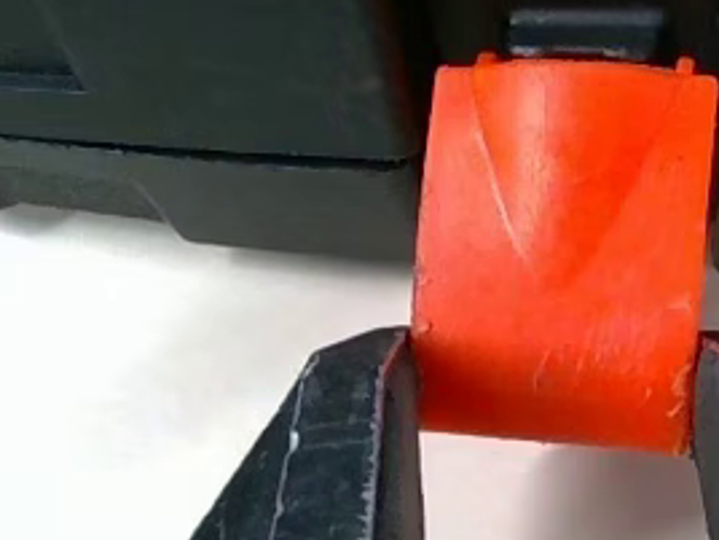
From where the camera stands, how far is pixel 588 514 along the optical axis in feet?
0.40

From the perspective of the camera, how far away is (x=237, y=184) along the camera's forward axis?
12.3 centimetres

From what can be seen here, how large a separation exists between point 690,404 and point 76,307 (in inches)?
3.82

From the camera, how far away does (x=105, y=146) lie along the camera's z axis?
0.13 m

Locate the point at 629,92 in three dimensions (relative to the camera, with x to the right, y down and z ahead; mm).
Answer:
(25, -16, 96)

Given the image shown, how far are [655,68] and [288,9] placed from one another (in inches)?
1.34

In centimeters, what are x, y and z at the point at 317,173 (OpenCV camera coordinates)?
(-0.4, -1.0, 11.4)

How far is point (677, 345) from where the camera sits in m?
0.10

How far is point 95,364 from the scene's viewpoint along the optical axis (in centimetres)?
15.5

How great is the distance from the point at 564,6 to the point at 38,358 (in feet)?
0.32

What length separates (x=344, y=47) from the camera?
100mm

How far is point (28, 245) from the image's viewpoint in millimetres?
169

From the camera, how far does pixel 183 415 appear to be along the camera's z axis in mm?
148

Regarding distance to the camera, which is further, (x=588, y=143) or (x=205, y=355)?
(x=205, y=355)

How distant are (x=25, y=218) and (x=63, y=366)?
0.03m

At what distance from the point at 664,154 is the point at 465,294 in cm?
2.3

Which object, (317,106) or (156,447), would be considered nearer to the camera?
(317,106)

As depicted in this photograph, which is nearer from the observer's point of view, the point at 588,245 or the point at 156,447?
the point at 588,245

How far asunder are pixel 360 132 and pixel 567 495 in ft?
0.17

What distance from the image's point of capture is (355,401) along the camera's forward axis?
88 millimetres

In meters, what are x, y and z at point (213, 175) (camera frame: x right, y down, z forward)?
(-0.016, -0.011, 0.123)
